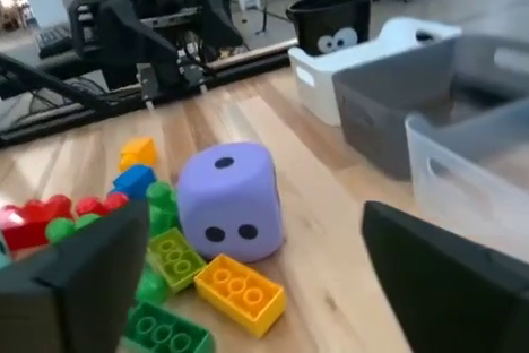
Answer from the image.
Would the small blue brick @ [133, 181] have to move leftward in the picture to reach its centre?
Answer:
No.
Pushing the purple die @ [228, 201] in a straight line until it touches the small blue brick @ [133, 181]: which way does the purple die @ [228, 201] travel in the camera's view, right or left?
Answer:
Left.
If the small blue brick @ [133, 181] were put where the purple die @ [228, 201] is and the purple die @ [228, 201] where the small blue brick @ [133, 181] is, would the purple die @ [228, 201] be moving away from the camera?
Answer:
Yes.
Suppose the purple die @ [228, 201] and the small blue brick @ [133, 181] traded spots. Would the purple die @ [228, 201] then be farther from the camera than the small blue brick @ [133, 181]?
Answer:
Yes.
